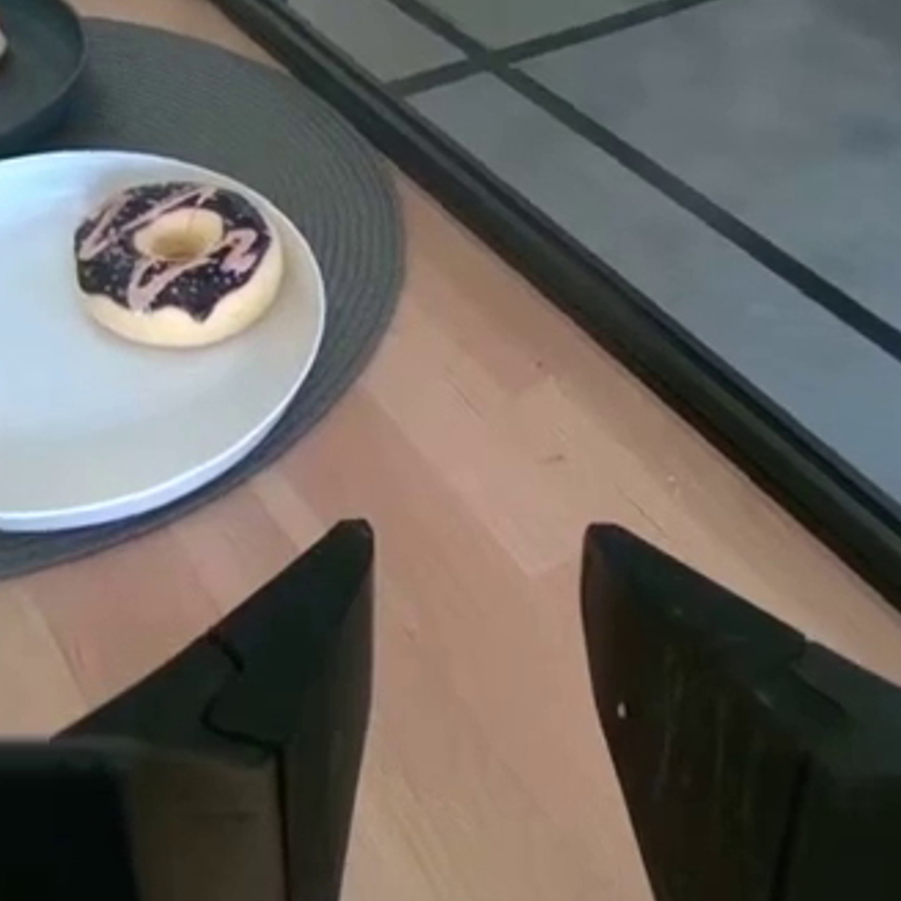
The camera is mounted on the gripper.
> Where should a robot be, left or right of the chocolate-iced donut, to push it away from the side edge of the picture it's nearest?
Left.
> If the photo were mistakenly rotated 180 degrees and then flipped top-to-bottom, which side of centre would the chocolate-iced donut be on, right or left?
Right.
